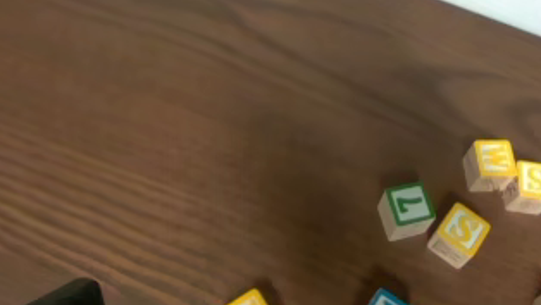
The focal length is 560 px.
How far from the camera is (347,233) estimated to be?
412 millimetres

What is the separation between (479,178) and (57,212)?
30.1cm

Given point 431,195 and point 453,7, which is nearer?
point 431,195

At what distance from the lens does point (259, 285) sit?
395 millimetres

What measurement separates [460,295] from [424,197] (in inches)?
2.96

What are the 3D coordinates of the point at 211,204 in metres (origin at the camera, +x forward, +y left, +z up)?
(0.422, 0.040, -0.037)

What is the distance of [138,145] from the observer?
44.3cm

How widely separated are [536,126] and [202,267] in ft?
0.976

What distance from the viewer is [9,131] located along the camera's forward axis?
447mm

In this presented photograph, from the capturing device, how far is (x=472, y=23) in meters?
0.509

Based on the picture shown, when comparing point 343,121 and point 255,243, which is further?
point 343,121

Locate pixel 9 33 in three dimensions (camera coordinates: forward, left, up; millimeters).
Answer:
(488, 206, 97)

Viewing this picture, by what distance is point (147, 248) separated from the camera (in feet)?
1.333

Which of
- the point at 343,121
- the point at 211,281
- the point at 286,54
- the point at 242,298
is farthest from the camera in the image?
the point at 286,54

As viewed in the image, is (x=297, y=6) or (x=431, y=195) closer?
(x=431, y=195)

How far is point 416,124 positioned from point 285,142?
0.361ft

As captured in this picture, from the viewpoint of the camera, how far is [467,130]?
45.4 centimetres

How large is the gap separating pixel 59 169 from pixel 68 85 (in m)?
0.073

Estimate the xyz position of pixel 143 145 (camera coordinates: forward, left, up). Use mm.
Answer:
(443, 92, 6)

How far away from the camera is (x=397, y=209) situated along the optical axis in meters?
0.388

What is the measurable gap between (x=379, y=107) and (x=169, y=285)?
21.1 centimetres

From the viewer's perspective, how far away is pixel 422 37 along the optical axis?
499mm

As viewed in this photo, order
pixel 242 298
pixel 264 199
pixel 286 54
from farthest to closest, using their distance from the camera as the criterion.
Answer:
pixel 286 54
pixel 264 199
pixel 242 298
